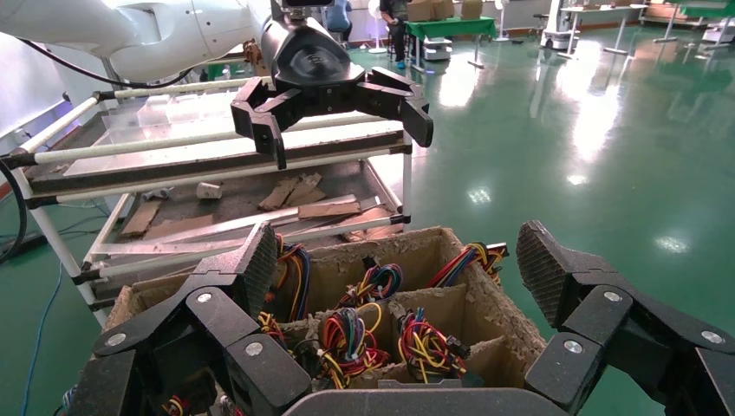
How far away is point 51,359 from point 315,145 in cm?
132.1

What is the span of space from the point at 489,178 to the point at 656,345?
241.8 cm

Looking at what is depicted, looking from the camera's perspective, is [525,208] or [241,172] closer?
[241,172]

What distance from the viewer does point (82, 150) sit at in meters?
0.959

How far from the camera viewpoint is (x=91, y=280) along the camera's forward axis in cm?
114.9

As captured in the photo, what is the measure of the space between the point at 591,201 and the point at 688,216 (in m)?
0.457

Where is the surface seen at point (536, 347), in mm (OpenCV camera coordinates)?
(150, 121, 337)

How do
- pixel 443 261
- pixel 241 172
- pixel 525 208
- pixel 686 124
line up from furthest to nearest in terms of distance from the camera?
pixel 686 124 > pixel 525 208 > pixel 241 172 > pixel 443 261

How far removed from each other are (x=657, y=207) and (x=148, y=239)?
2.473 m

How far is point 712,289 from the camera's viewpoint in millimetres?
1551

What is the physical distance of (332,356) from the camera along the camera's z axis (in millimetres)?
324

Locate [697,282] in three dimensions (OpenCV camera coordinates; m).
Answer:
(1.386, 0.300, 1.585)

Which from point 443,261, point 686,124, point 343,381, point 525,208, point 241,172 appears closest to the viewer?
point 343,381

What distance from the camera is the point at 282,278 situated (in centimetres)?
45.7

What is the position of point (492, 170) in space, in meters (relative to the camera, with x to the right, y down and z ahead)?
(0.805, -0.275, 2.477)

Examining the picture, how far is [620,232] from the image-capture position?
1.885m

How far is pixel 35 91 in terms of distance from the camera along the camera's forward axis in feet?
9.909

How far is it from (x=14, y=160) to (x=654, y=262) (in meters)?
2.330

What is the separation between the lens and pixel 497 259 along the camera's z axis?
1.412 ft

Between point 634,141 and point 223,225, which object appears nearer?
point 223,225

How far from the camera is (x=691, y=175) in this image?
230.9 centimetres

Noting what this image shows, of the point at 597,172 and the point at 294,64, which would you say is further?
the point at 597,172

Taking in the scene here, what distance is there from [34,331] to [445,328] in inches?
72.48
